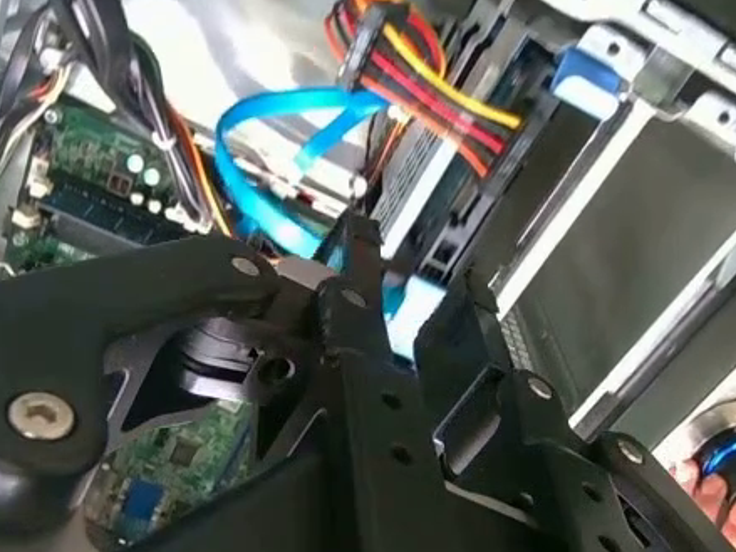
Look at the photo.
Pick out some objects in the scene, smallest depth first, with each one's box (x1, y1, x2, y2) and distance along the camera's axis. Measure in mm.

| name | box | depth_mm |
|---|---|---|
| green circuit board | [49, 102, 173, 198] | 321 |
| green circuit board | [5, 232, 92, 273] | 349 |
| green circuit board | [84, 403, 251, 547] | 439 |

